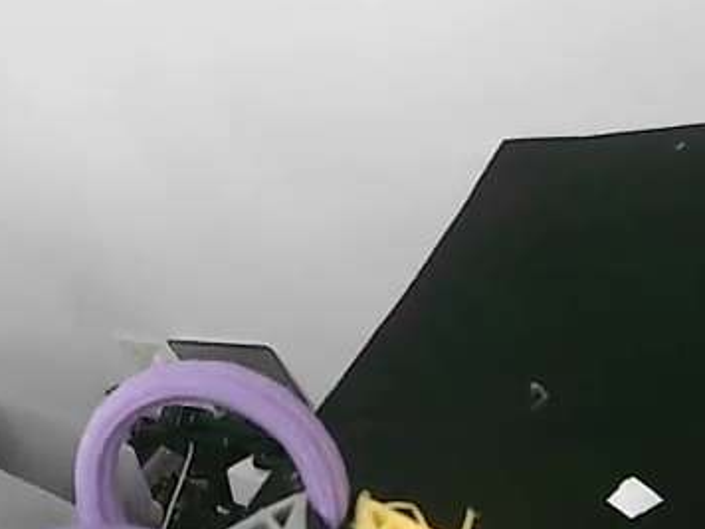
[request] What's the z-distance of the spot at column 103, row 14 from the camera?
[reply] 20.6 in
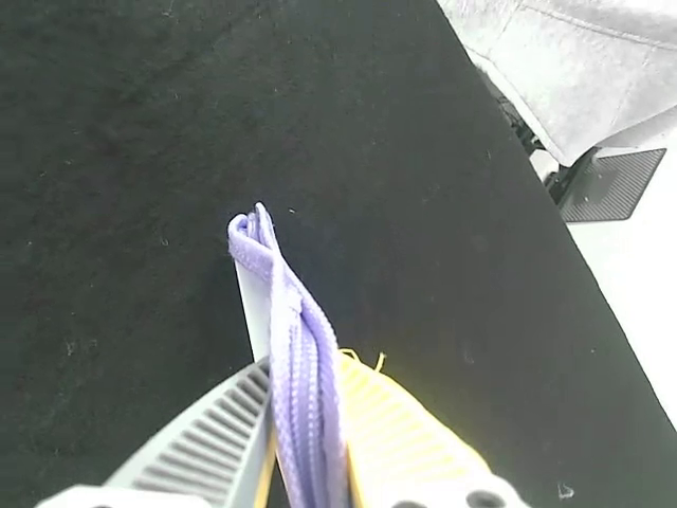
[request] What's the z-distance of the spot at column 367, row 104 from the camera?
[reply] 14.6 in
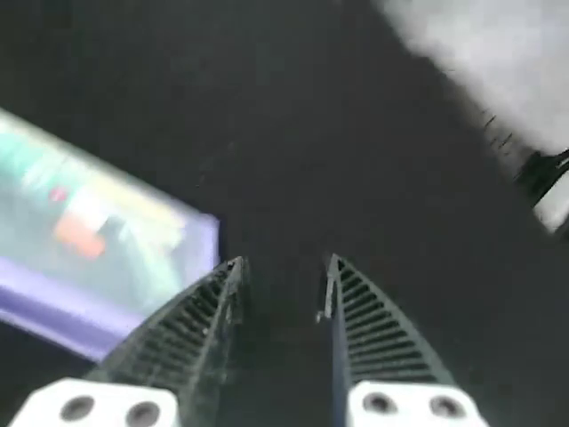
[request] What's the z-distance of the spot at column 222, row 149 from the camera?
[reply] 12.4 in
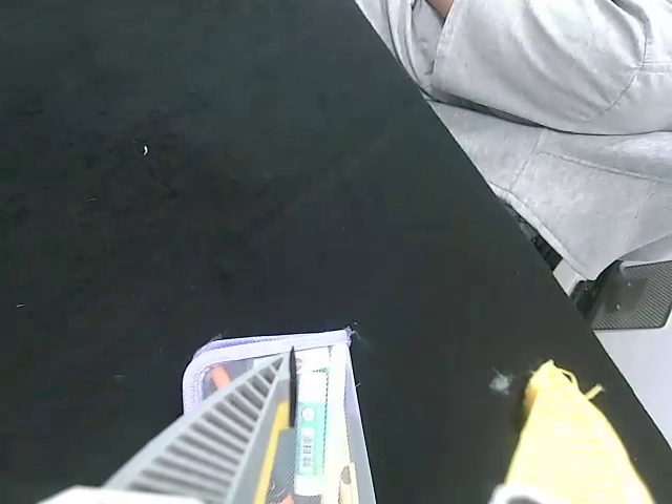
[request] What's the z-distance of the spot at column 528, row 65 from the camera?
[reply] 20.6 in
